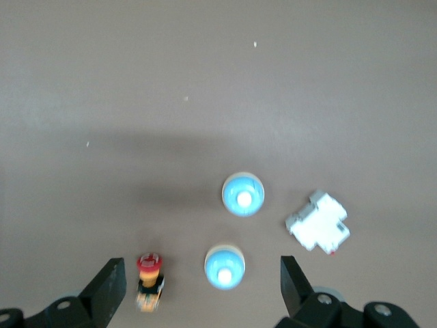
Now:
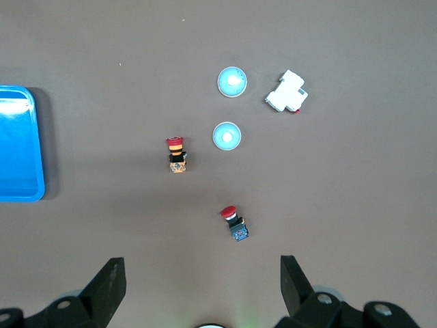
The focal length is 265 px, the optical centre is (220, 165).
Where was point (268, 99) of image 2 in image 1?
[291, 229]
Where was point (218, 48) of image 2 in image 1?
[230, 144]
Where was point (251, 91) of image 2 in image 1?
[268, 209]
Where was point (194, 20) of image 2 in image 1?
[203, 100]
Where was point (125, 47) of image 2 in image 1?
[99, 122]
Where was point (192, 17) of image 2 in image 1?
[199, 96]
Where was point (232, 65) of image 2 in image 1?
[246, 170]
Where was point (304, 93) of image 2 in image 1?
[345, 230]
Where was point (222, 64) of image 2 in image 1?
[233, 166]
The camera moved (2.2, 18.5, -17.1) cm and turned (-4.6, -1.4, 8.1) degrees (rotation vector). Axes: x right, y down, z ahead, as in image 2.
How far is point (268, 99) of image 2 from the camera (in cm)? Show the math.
In image 1: (291, 229)
Lens distortion: small
Without the rotation = (291, 229) rotated by (4.6, 1.4, -8.1) degrees = (304, 196)
Parallax in y = 196 - 99 = 97 px
Pixels from centre = 196 - 165 = 31 px
Depth = (focal length * move down - pixels from centre * move ahead) / parallax = (265 * 18.5 - 31 * (-17.1)) / 97 = (4902.5 - (-530.1)) / 97 = 5432.6 / 97 = 56.0 cm
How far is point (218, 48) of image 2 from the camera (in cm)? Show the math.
In image 1: (230, 144)
Lens distortion: small
Without the rotation = (230, 144) rotated by (4.6, 1.4, -8.1) degrees = (232, 121)
Parallax in y = 121 - 48 = 73 px
Pixels from centre = 121 - 165 = -44 px
Depth = (focal length * move down - pixels from centre * move ahead) / parallax = (265 * 18.5 - (-44) * (-17.1)) / 73 = (4902.5 - 752.4) / 73 = 4150.1 / 73 = 56.9 cm
